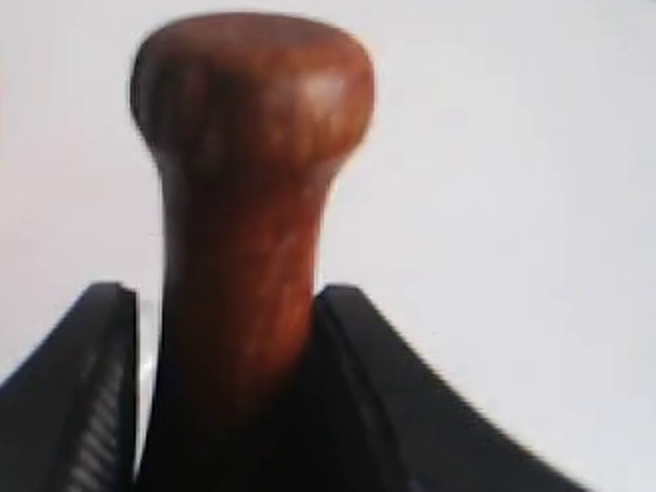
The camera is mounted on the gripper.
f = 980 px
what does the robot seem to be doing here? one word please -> grasping
Does the spot at x=277, y=111 fall at a range of less than 2 inches from the camera? -> Nope.
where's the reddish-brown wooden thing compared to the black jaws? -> between the jaws
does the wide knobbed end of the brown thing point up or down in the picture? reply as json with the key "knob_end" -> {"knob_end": "up"}
Checking: how far is the spot at x=447, y=9 from the pestle at x=251, y=213? Use inches. No need to be exact. Don't use digits. -> Eighteen inches.
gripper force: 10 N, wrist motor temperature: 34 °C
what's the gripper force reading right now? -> 10 N
Give me the depth of the spot at x=311, y=215. Use inches. No need to be exact. Don't use digits. -> Four inches.
Which is the more distant of the spot at x=447, y=9 and the pestle at x=251, y=213? -> The spot at x=447, y=9.
